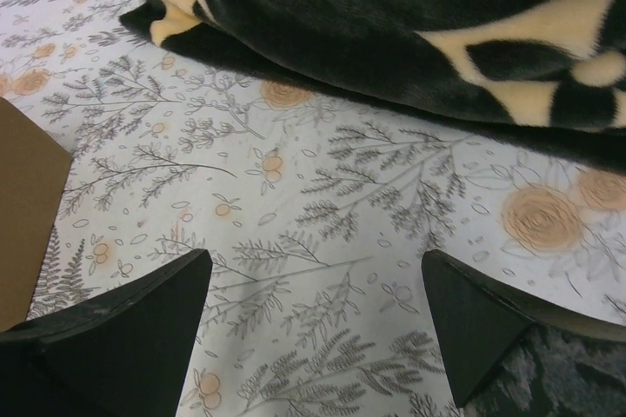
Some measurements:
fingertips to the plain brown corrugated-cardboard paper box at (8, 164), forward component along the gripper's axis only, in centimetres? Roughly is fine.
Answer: Close to 8 cm.
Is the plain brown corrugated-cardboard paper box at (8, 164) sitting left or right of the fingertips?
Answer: Left, I think.
